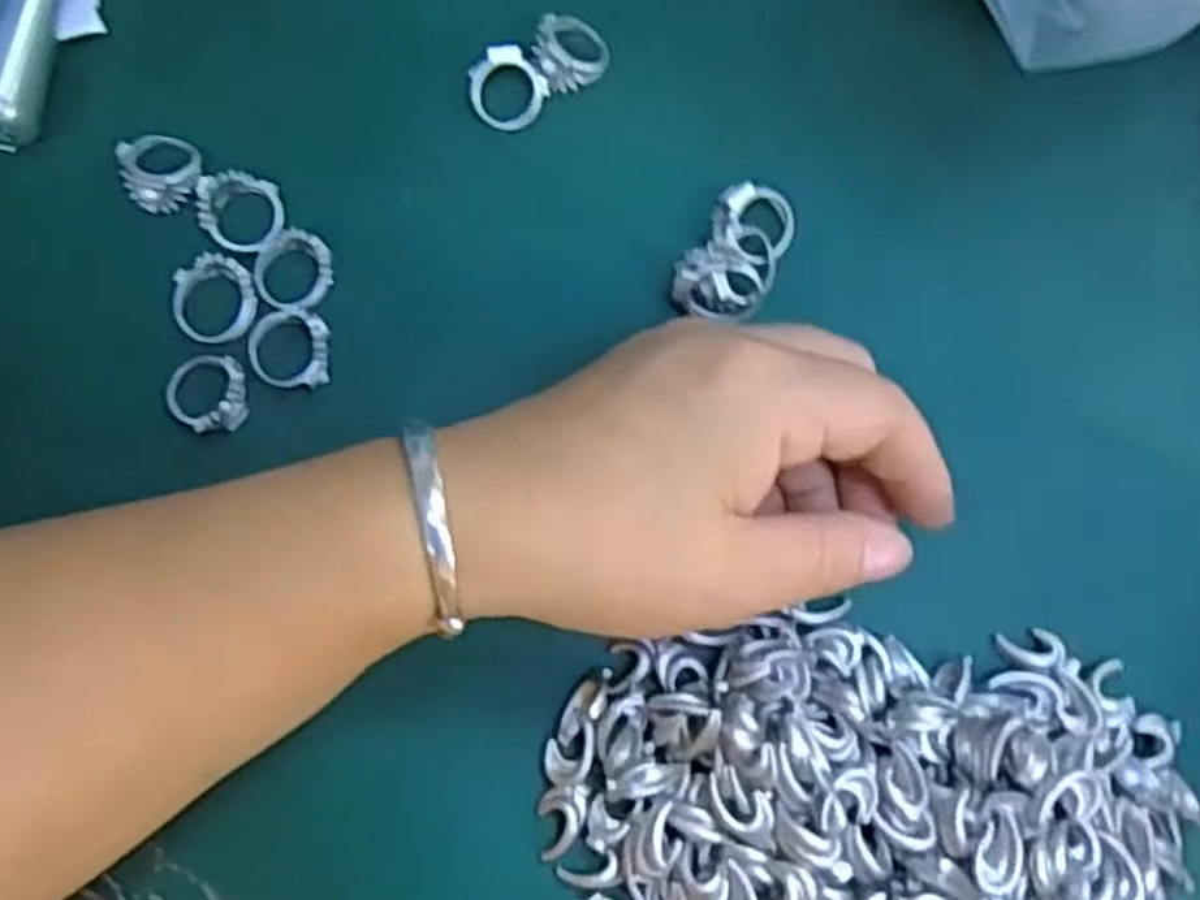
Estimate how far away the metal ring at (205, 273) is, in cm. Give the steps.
Edge pixels: (214, 253), (214, 345)
Actual size ≈ 2.5 cm
Size in pixels = 345 − 253 = 92 px
Focal length ≈ 1020 px
Depth = focal length × actual size ÷ size in pixels = 1020 × 2.5 ÷ 92 = 27.7 cm
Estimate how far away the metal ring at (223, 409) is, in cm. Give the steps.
Edge pixels: (164, 394), (246, 394)
Actual size ≈ 2.2 cm
Size in pixels = 246 − 164 = 82 px
Depth = focal length × actual size ÷ size in pixels = 1020 × 2.2 ÷ 82 = 27.4 cm
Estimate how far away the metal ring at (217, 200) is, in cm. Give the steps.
Edge pixels: (196, 212), (285, 212)
Actual size ≈ 2.5 cm
Size in pixels = 285 − 196 = 89 px
Depth = focal length × actual size ÷ size in pixels = 1020 × 2.5 ÷ 89 = 28.7 cm
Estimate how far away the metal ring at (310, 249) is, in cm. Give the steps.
Edge pixels: (293, 227), (293, 309)
Actual size ≈ 2.2 cm
Size in pixels = 309 − 227 = 82 px
Depth = focal length × actual size ÷ size in pixels = 1020 × 2.2 ÷ 82 = 27.4 cm
